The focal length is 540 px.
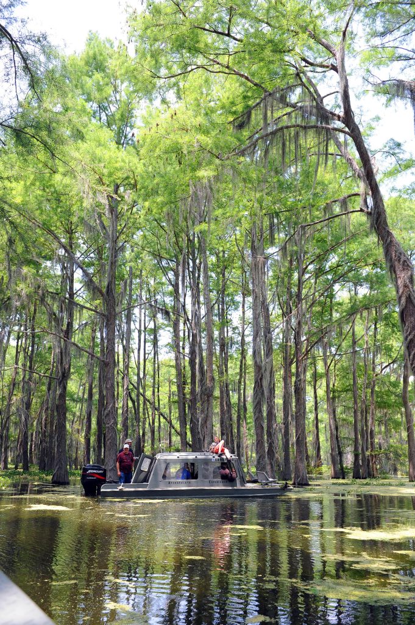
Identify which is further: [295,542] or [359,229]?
[359,229]

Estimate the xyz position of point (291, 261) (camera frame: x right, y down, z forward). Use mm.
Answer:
(3656, -2212, 23422)

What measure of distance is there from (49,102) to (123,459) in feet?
35.6

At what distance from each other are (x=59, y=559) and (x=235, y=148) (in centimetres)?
953

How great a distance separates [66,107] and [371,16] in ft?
22.2

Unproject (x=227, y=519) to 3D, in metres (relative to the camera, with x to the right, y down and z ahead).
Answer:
(0.40, 4.11, 10.74)

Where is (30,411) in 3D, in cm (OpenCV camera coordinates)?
(-1288, 722, 3925)

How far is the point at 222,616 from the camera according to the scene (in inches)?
175

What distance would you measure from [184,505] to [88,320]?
16117 millimetres

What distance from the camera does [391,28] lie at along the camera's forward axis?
10.3 metres

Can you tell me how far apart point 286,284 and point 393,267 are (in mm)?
13560

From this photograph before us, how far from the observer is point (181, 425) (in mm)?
24266

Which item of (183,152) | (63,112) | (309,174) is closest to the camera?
(63,112)

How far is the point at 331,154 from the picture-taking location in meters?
11.9

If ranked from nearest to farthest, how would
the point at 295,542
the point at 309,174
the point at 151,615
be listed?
the point at 151,615 → the point at 295,542 → the point at 309,174

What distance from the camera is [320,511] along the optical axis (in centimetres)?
1223

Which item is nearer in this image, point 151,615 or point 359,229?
point 151,615

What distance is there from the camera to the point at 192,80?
1653 centimetres

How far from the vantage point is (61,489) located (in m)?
19.8

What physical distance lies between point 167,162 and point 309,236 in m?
4.06

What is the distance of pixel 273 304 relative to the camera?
26.2 meters

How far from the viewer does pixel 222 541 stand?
26.4 ft

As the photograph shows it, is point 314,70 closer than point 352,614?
No
